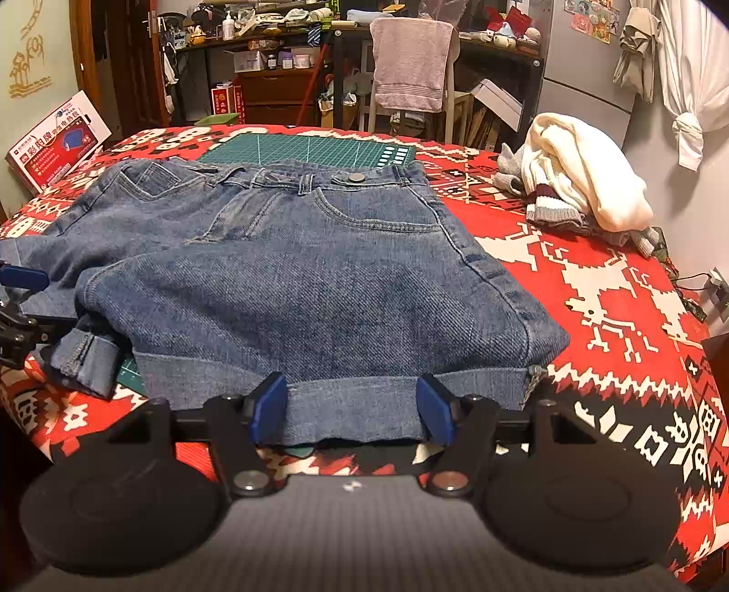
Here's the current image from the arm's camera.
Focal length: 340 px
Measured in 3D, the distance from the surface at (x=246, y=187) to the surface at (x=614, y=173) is 39.3 centimetres.
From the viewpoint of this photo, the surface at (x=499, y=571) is 3.3 centimetres away.
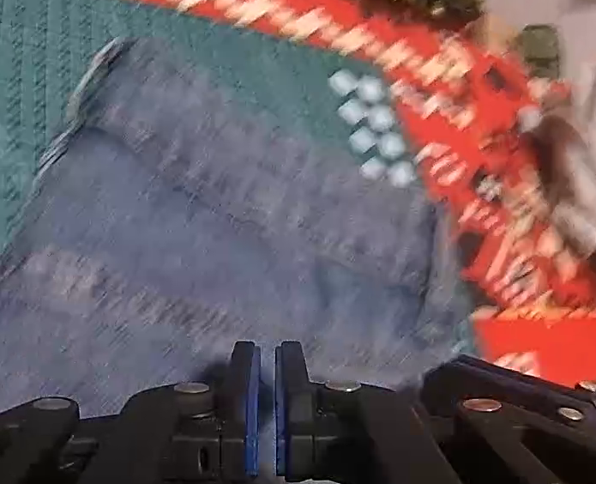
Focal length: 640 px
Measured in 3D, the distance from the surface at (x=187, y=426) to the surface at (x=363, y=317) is 13.1 centimetres.
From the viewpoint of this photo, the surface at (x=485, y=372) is 18.5 centimetres away.
